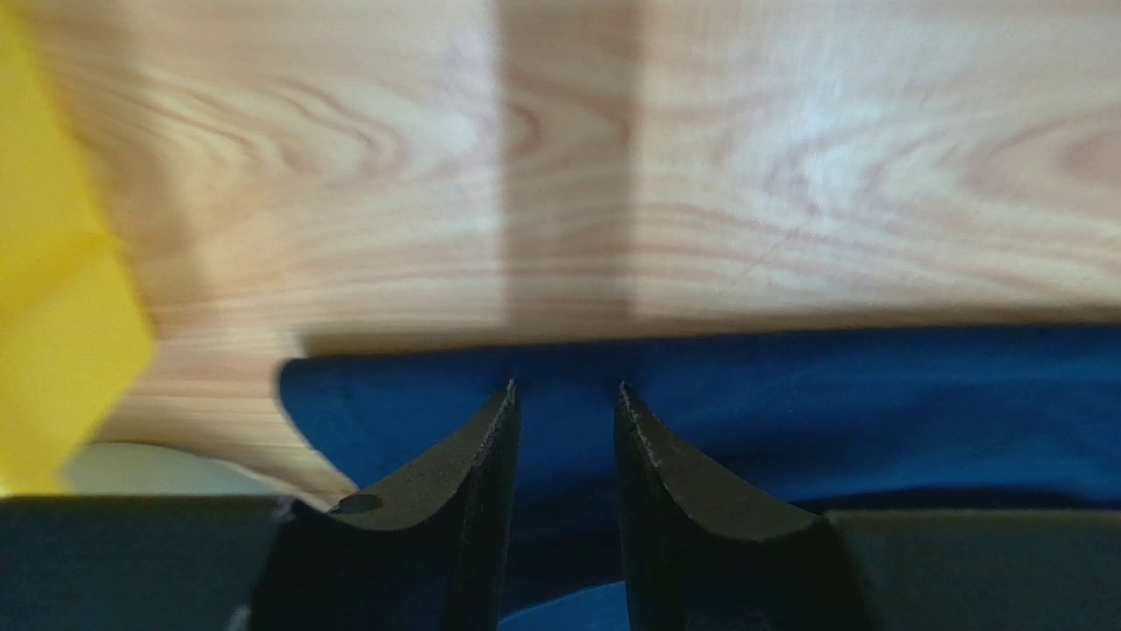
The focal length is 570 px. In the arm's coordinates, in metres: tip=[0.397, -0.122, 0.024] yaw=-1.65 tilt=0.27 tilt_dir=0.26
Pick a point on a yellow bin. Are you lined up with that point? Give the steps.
Yellow bin: at (75, 336)
Where the gripper would land: (566, 386)
Error right in the picture ≈ -0.114 m
Error up in the picture ≈ 0.022 m
Picture right, in the arm's axes = (cos(yaw), sin(yaw)) = (cos(-1.65), sin(-1.65)) = (-0.079, -0.997)
Picture up, in the arm's axes = (-sin(yaw), cos(yaw)) = (0.997, -0.079)
Move = error right * picture right + error up * picture up = -0.114 * (-0.079, -0.997) + 0.022 * (0.997, -0.079) = (0.031, 0.112) m
New position = tip + move = (0.397, -0.122) + (0.031, 0.112) = (0.428, -0.010) m
Length of the move = sqrt(0.031^2 + 0.112^2) = 0.116 m
Lined up (within 0.02 m)? 0.116 >= 0.02, so no
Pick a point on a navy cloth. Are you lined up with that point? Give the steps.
Navy cloth: at (913, 417)
Where the gripper would land: (566, 386)
Error right in the picture ≈ 0.092 m
Error up in the picture ≈ -0.003 m
Picture right, in the arm's axes = (cos(yaw), sin(yaw)) = (cos(-1.65), sin(-1.65)) = (-0.079, -0.997)
Picture up, in the arm's axes = (-sin(yaw), cos(yaw)) = (0.997, -0.079)
Move = error right * picture right + error up * picture up = 0.092 * (-0.079, -0.997) + (-0.003) * (0.997, -0.079) = (-0.010, -0.091) m
New position = tip + move = (0.397, -0.122) + (-0.010, -0.091) = (0.387, -0.213) m
Length of the move = sqrt((-0.010)^2 + (-0.091)^2) = 0.092 m
Lined up (within 0.02 m)? 0.092 >= 0.02, so no
